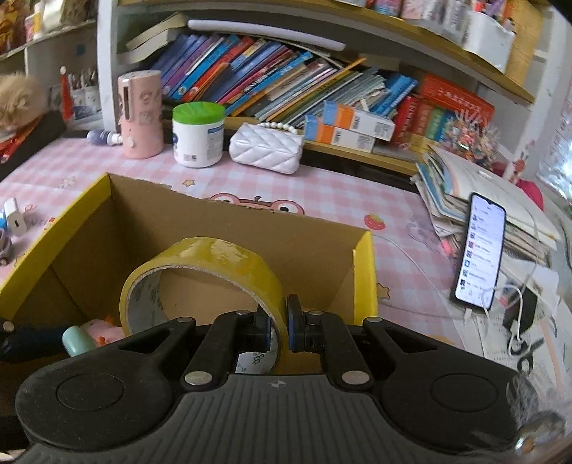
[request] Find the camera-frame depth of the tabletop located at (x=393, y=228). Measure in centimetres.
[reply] 40.4 cm
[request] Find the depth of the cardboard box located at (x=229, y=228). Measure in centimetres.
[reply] 21.7 cm
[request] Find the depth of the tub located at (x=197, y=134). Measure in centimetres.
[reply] 40.0 cm
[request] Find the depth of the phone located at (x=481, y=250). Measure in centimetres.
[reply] 28.6 cm
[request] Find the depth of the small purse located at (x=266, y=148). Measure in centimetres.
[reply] 42.9 cm
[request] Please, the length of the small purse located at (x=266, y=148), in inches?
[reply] 4.9 in
